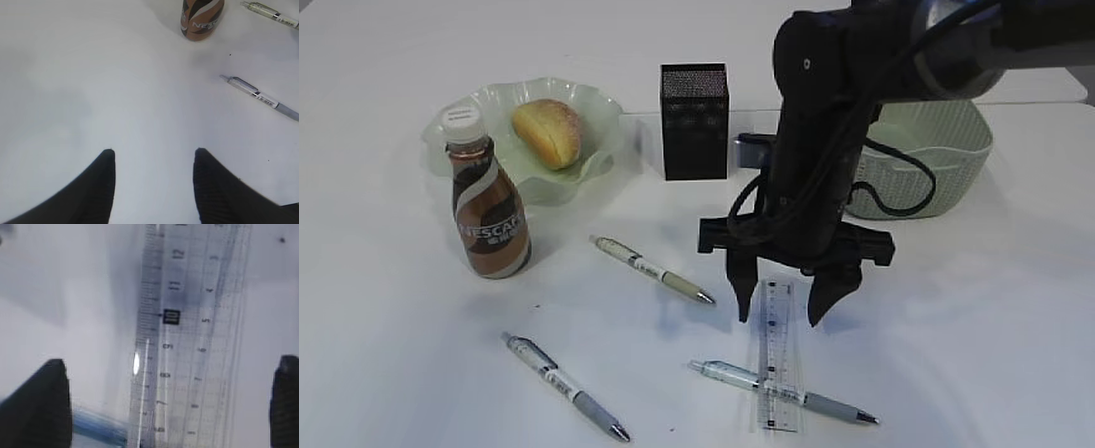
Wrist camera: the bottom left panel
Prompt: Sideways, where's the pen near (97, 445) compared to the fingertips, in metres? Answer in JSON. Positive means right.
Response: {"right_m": -0.024}

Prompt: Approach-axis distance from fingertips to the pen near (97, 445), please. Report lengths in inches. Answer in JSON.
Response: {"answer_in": 0.8}

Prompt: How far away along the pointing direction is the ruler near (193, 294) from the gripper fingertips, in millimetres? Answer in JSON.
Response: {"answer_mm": 25}

